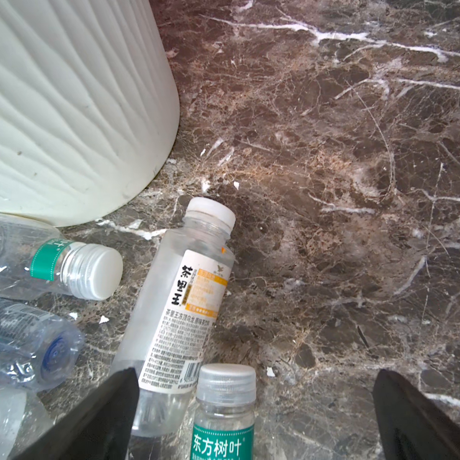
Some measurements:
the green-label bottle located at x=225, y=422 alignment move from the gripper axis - 1.6 centimeters to the left, 7.8 centimeters down
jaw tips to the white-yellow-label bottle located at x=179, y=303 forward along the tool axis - 7.1 centimeters
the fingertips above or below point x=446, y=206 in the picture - below
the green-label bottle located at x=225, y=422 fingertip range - 8.6 centimeters
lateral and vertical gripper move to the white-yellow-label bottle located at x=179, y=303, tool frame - 4.7 centimeters to the left, 2.4 centimeters down
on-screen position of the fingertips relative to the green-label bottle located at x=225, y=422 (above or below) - above
